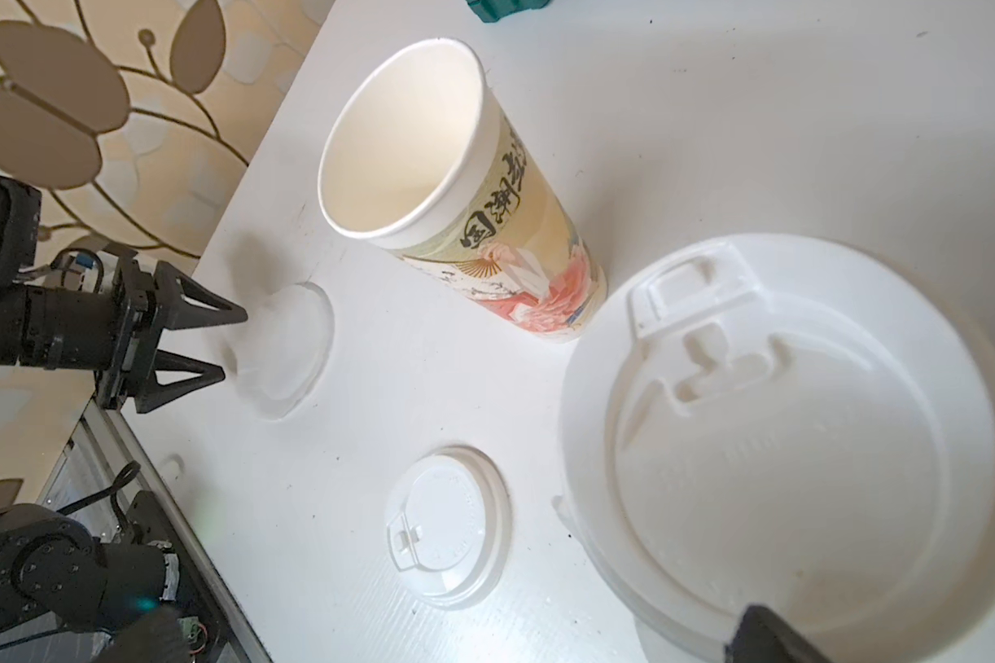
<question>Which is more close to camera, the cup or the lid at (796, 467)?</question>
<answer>the lid</answer>
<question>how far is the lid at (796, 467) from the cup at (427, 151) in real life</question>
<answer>approx. 189 millimetres</answer>
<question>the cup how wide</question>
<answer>approx. 75 millimetres</answer>
